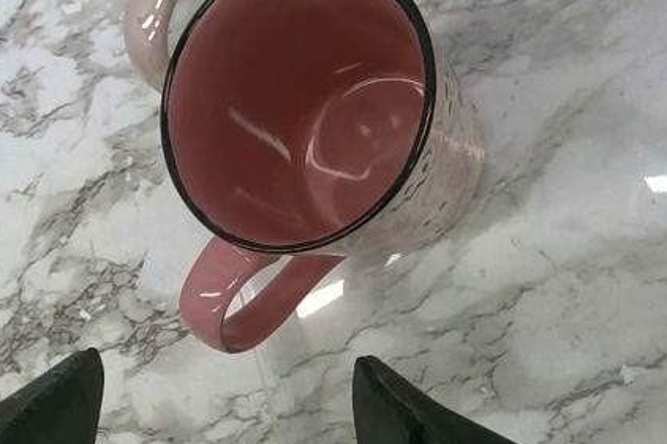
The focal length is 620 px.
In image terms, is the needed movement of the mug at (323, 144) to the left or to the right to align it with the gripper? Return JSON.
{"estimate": "left"}
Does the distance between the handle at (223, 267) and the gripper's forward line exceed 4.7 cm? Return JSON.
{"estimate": false}
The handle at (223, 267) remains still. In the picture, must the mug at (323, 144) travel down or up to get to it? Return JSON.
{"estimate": "down"}
